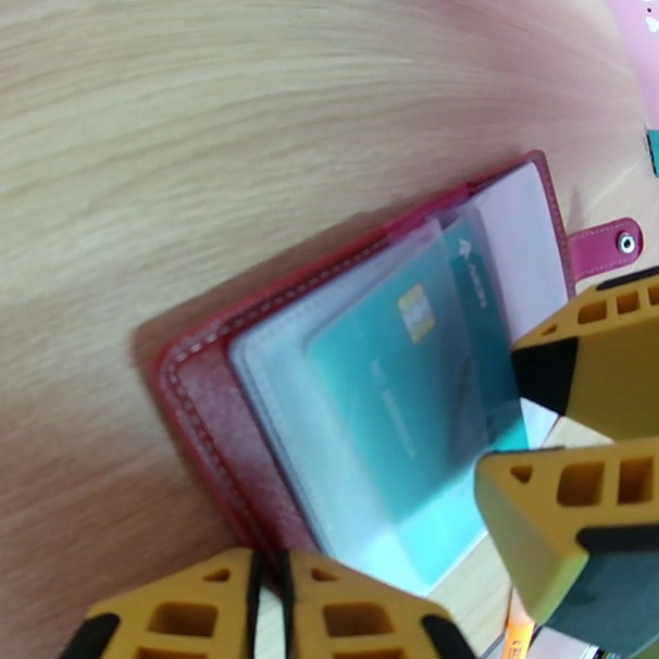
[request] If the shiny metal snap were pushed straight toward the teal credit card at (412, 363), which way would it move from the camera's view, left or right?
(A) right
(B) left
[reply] (B) left
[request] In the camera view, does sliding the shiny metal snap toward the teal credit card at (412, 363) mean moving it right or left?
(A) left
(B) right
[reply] (A) left
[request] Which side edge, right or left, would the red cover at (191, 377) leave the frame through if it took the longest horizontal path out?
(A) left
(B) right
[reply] (B) right
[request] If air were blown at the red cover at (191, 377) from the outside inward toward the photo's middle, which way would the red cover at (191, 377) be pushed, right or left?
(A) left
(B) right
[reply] (B) right
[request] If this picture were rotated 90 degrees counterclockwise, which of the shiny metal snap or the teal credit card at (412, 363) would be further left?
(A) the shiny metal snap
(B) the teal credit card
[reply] (A) the shiny metal snap
